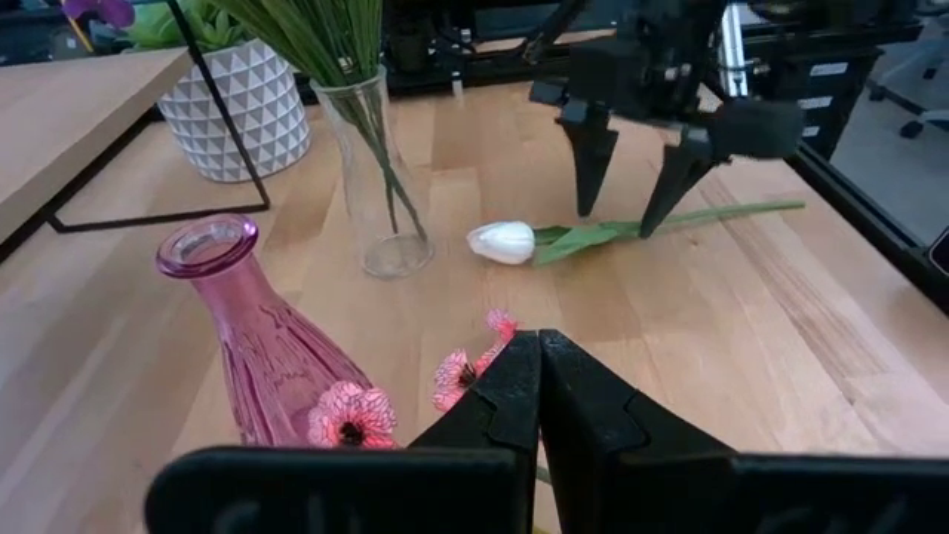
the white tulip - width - 2.9 centimetres
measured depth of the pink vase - 20.5 centimetres
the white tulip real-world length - 4.8 centimetres
